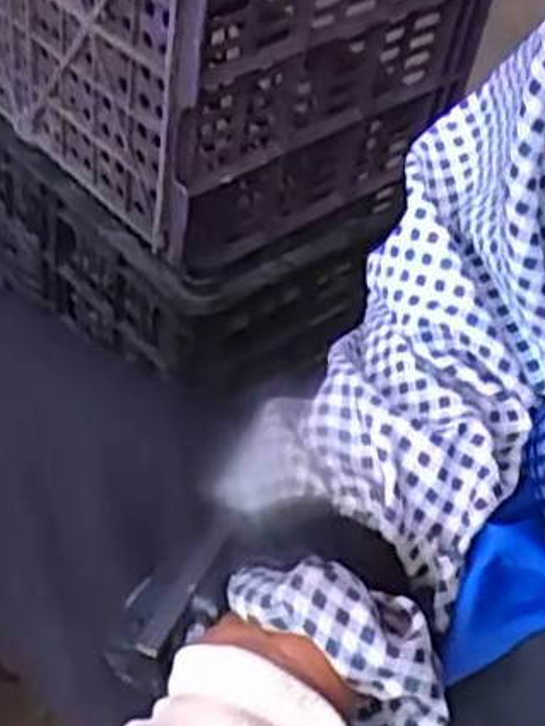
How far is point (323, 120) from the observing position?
2.301ft

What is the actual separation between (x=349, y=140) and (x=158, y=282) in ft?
0.657

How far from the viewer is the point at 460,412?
33.6 cm

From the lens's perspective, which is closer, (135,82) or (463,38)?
(135,82)

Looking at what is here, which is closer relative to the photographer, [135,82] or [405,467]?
[405,467]

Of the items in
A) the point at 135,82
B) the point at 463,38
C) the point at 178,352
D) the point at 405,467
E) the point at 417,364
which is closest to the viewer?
the point at 405,467

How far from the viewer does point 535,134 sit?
299 millimetres

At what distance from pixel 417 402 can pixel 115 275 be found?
0.408 meters

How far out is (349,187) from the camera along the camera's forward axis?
0.791 m

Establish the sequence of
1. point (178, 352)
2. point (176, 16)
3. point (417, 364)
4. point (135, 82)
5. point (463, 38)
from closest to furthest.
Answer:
point (417, 364)
point (176, 16)
point (135, 82)
point (178, 352)
point (463, 38)

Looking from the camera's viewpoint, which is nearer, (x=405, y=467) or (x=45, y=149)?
(x=405, y=467)

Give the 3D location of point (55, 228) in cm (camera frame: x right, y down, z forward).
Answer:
(-16.8, -10.4, 73.8)

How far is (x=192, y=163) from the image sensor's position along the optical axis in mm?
621

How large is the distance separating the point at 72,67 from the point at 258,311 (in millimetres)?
219

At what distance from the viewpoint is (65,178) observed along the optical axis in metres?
0.705

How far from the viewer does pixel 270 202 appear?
721 millimetres

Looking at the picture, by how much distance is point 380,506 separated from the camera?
1.048 ft

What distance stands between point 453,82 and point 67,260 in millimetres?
344

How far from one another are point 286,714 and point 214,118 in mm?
429

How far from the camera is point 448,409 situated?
340 millimetres

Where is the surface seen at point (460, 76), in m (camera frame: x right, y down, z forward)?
(0.154, -0.234, 0.785)

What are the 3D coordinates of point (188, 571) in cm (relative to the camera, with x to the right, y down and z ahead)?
(-3.0, 7.3, 35.2)

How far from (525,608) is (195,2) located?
0.358 meters
